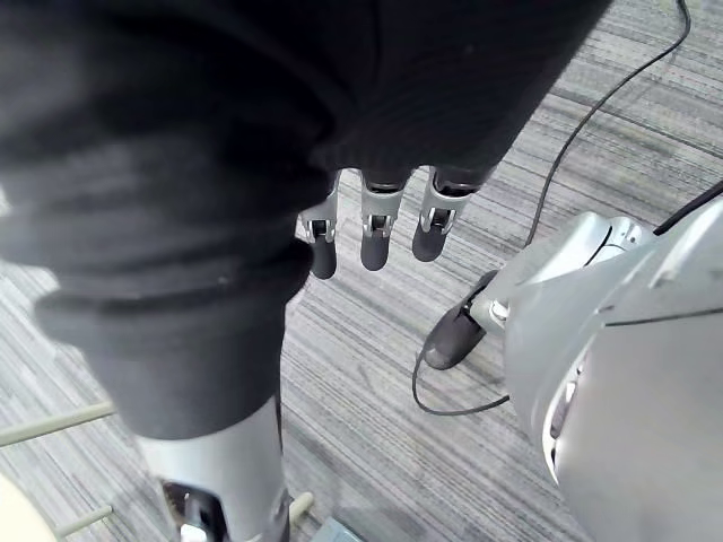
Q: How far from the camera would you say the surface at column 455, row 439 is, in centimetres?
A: 56.3
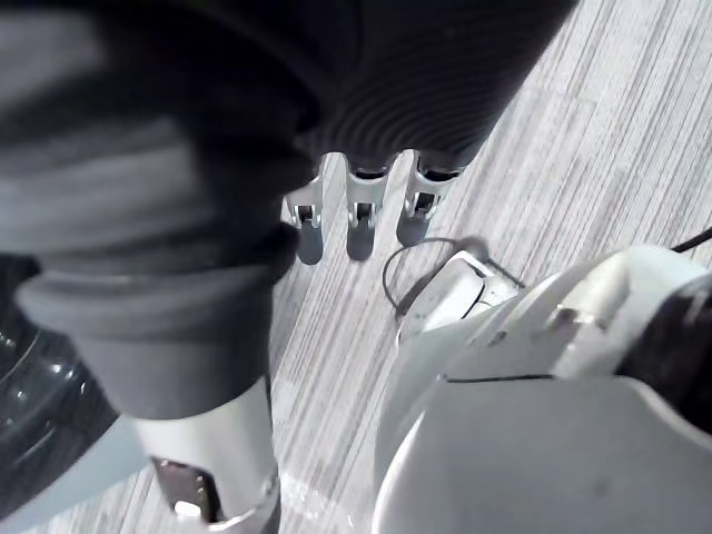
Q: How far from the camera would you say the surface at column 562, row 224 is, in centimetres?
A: 51.6
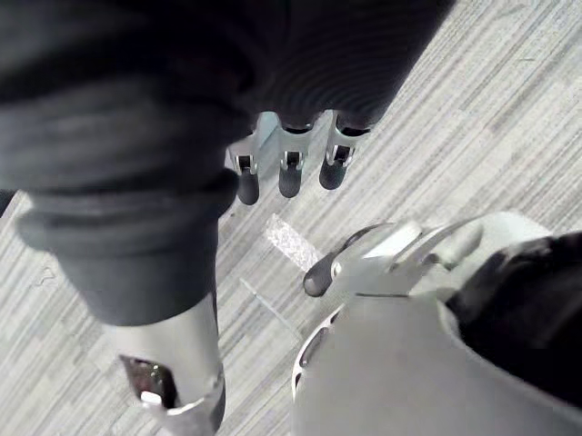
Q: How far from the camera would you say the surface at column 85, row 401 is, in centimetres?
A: 76.9
